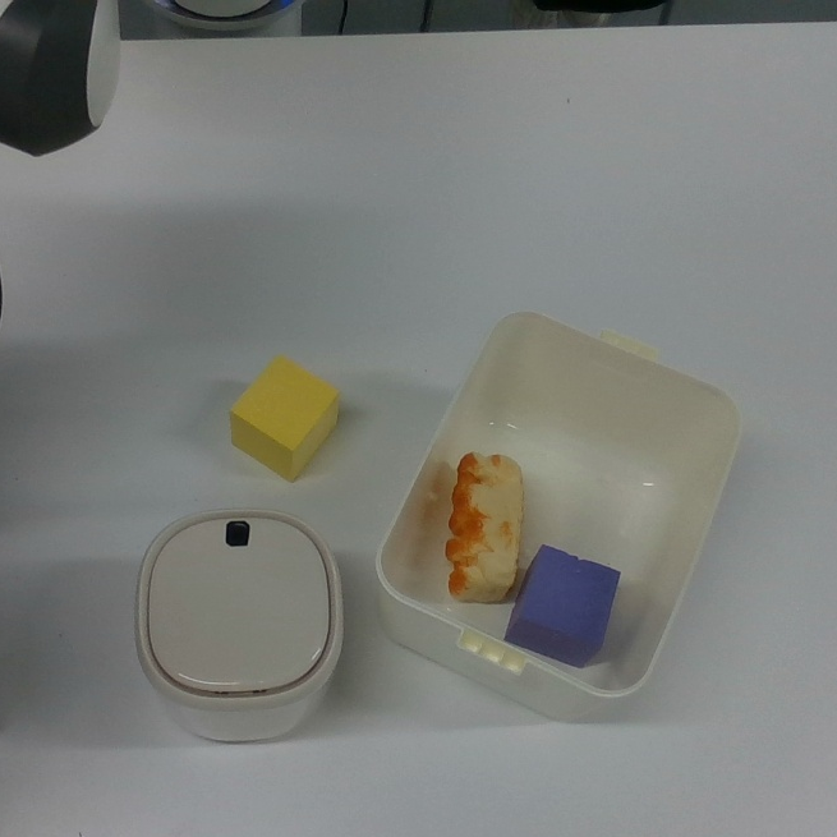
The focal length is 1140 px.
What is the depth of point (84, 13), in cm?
57.0
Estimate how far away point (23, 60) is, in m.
0.562
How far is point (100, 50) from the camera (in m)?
0.581
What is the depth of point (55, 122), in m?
0.589
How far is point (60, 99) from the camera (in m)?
0.578
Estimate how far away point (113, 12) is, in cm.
59.2
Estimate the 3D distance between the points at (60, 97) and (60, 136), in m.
0.028
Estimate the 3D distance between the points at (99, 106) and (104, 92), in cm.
0.8
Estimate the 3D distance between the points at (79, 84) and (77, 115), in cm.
1.8
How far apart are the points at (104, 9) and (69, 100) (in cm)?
5.0
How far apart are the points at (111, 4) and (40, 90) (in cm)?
6.4
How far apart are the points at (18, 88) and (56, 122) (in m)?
0.027
